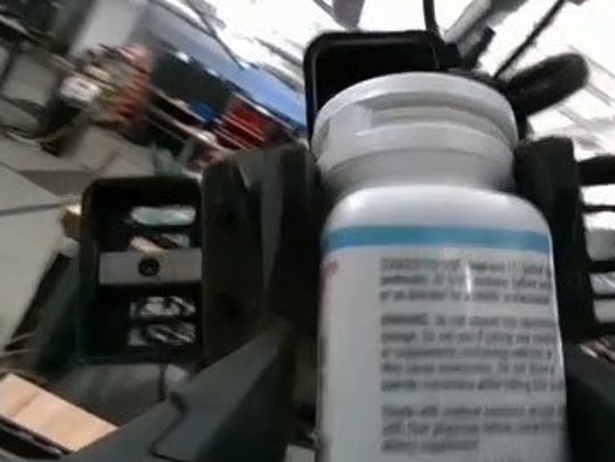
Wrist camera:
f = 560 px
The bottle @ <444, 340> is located 3cm from the end effector's fingertips.
